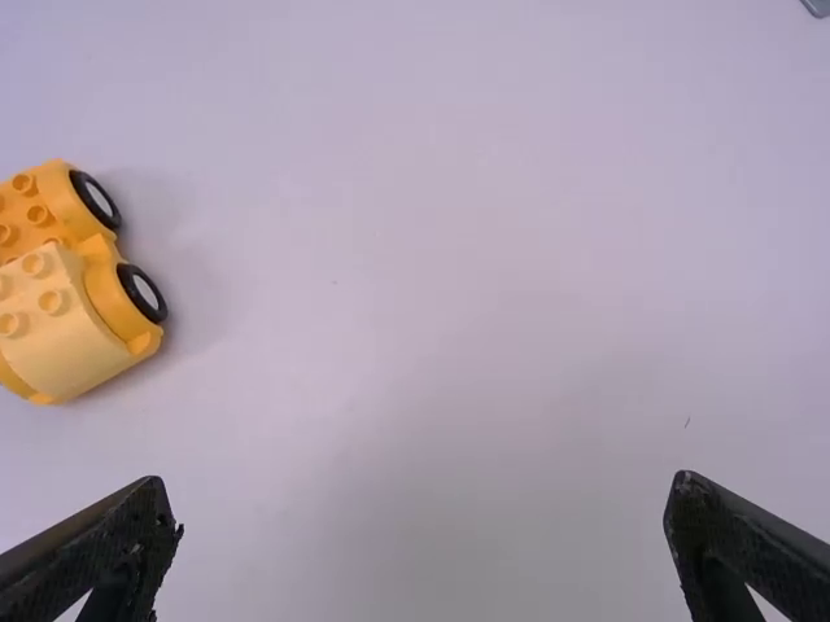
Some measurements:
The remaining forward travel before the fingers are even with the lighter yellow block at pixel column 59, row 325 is 3.5 inches.
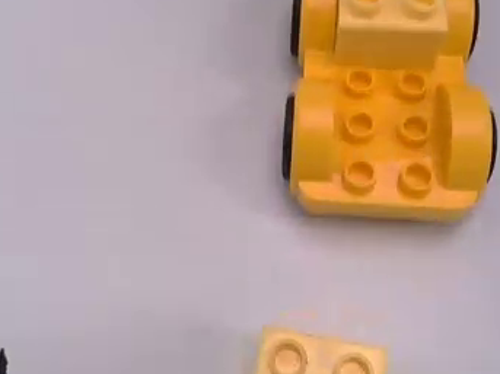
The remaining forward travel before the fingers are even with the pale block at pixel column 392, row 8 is 3.9 inches.
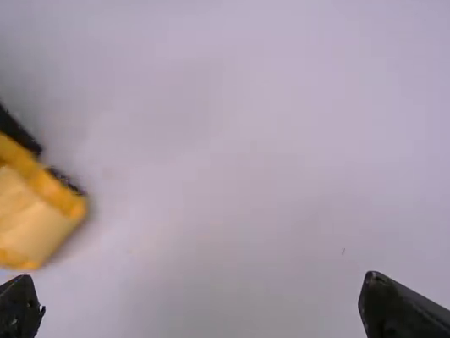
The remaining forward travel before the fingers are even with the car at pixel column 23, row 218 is 3.3 inches.
